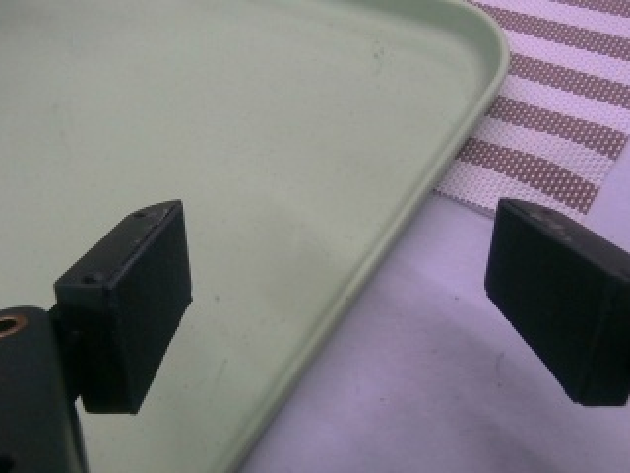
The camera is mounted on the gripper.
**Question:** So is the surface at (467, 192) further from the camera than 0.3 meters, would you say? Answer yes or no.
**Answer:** no

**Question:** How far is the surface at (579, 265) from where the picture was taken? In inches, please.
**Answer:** 2.8 inches

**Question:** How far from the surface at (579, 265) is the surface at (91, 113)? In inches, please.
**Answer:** 7.7 inches

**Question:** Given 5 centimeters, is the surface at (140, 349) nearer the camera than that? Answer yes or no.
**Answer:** no

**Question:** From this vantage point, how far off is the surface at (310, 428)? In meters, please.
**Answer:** 0.114 meters

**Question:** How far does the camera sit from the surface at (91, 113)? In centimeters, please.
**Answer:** 19.0 centimeters

